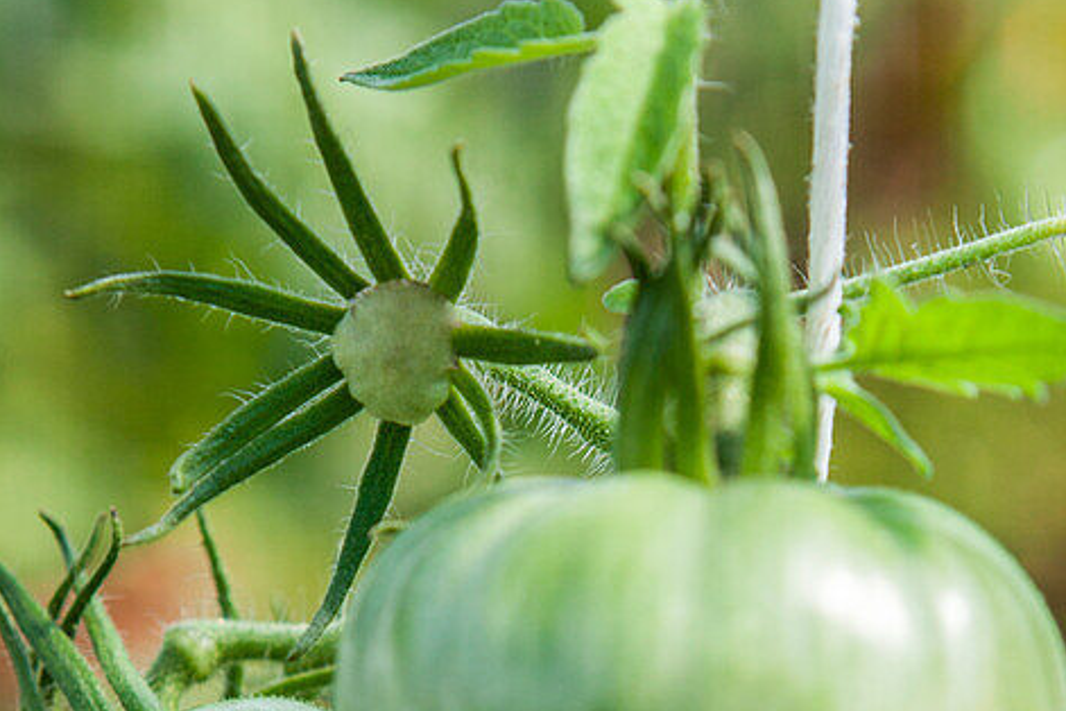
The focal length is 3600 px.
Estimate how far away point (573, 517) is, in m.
0.350
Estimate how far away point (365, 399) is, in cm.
40.1
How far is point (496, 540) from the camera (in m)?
0.356
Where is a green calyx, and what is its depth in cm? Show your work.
Pixel: (358, 349)
Endpoints: (200, 96), (478, 469)
Apparent span = √((478 - 200)² + (469 - 96)²) = 465 px
Real span ≈ 5.2 cm
Distance = focal length × real span / apparent span = 3600 × 5.2 / 465 = 40.3 cm
